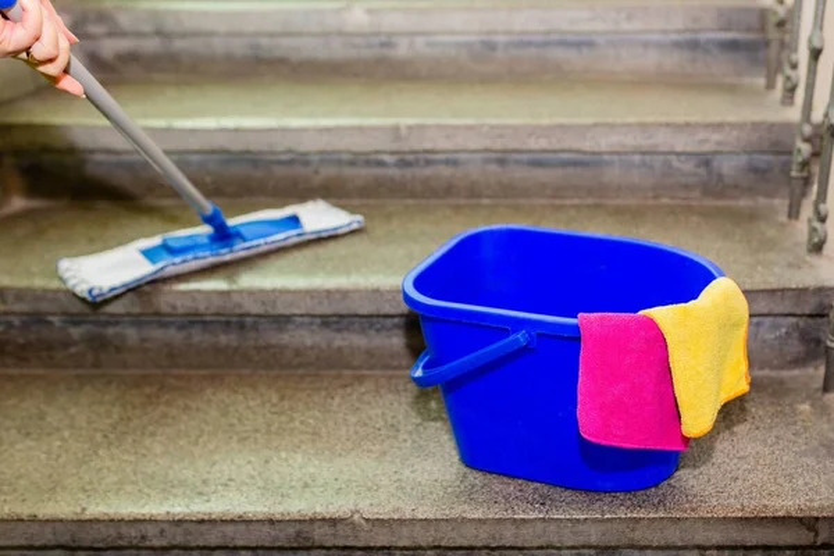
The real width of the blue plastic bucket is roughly 33 cm.
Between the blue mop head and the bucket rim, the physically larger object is the blue mop head.
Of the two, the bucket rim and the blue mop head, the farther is the blue mop head.
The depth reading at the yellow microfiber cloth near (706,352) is 147 cm.
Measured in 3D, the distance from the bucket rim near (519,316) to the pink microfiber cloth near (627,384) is 14 cm.
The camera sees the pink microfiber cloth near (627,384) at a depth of 148 cm.
